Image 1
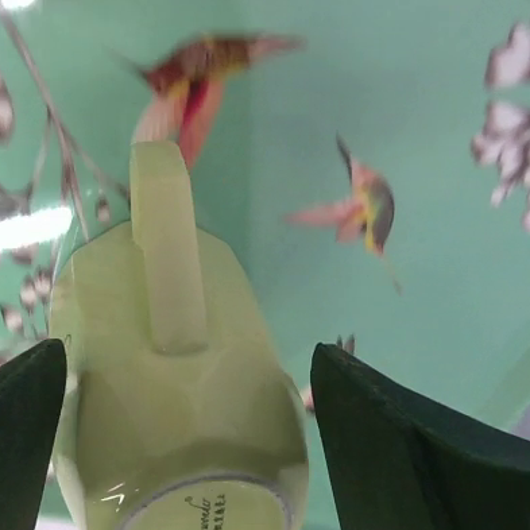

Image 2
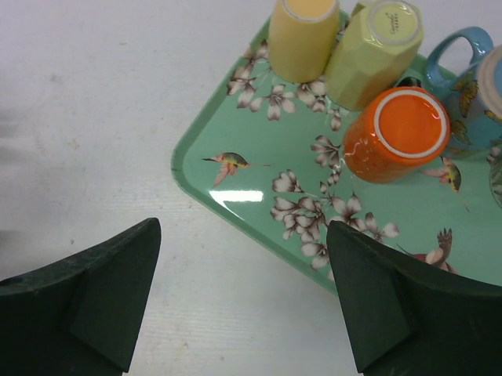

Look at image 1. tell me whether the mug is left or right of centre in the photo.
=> left
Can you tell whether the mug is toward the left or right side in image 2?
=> right
